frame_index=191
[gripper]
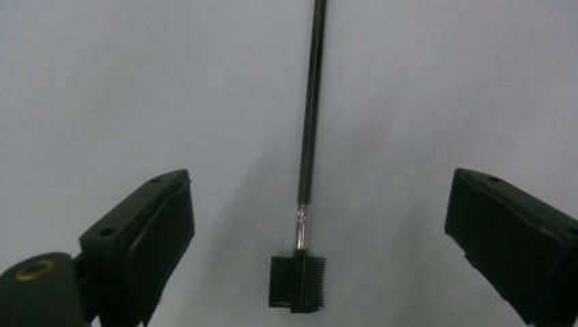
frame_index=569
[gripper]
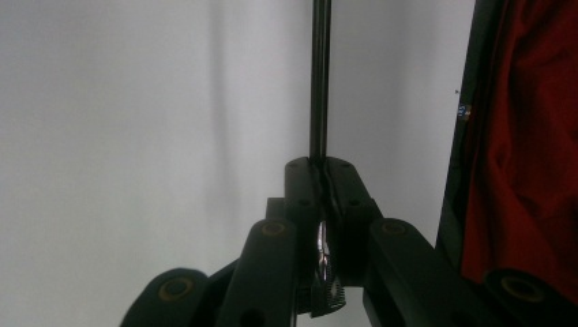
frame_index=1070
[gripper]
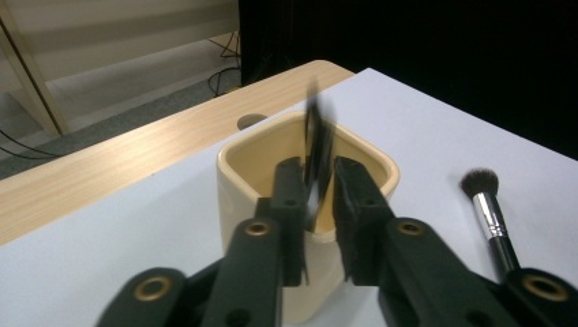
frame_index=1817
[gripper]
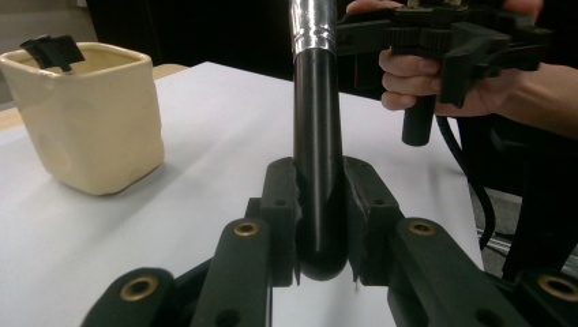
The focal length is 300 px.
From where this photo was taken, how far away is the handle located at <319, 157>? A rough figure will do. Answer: about 88 mm
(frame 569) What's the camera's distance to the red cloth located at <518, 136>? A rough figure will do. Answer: about 221 mm
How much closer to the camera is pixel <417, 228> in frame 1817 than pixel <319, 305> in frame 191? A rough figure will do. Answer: 67 mm
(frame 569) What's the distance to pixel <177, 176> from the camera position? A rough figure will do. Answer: about 158 mm
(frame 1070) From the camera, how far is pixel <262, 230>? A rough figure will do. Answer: about 73 mm
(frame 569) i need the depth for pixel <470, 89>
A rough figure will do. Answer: about 249 mm
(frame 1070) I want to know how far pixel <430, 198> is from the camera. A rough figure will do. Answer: about 304 mm
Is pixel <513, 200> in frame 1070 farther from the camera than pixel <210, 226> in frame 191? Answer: yep
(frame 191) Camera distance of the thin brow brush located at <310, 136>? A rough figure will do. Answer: about 140 mm
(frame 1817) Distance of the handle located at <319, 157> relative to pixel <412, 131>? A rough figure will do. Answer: about 212 mm
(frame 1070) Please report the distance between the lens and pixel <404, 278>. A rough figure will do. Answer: about 60 mm
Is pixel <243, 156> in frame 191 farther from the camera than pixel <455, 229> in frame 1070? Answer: nope
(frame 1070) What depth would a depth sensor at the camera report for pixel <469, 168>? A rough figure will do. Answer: about 348 mm
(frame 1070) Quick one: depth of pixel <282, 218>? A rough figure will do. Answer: about 79 mm
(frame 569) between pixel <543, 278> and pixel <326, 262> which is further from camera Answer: pixel <543, 278>
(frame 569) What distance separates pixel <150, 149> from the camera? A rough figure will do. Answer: about 155 mm
